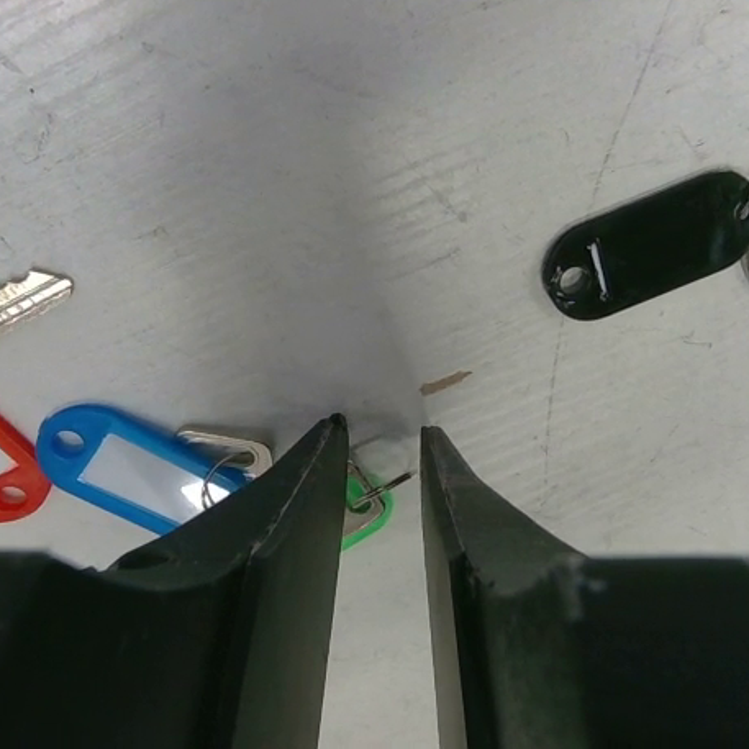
TCP to the black-tagged key seen at x=676, y=236 along tool axis ... 27 mm
the black-tagged key seen at x=676, y=236 left-right offset ... 63 mm right
